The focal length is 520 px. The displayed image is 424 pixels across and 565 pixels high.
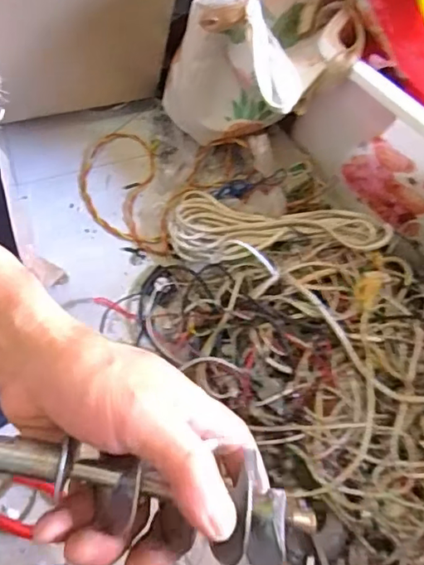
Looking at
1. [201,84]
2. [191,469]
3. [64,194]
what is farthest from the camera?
[64,194]

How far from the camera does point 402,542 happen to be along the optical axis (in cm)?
79.4

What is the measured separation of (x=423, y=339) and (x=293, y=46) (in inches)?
17.27

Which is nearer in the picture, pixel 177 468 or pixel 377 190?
pixel 177 468

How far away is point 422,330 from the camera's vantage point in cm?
80.6

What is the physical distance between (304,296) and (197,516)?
1.821ft

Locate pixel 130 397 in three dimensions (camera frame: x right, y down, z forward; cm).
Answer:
(-3.9, 4.9, 25.5)

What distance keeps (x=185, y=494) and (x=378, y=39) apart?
607 mm

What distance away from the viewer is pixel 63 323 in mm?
276

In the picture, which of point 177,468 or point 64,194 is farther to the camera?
point 64,194

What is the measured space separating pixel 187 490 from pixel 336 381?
1.789ft

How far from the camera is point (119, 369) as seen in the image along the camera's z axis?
0.261 m

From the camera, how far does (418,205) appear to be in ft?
2.541

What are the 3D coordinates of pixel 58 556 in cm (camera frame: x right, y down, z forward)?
(-19.6, 32.0, 71.7)

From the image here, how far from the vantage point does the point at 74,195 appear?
861mm

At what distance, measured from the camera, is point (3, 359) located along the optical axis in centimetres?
27.6

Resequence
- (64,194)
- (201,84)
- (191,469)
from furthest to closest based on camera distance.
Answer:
(64,194), (201,84), (191,469)

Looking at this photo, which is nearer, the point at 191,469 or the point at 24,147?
the point at 191,469

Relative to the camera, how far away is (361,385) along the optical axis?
77.3cm

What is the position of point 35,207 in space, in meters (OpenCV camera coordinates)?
(-0.299, -0.126, 0.840)

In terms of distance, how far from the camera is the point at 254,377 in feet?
2.531

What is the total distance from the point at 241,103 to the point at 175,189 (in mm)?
198

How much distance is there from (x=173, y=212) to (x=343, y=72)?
0.344 meters
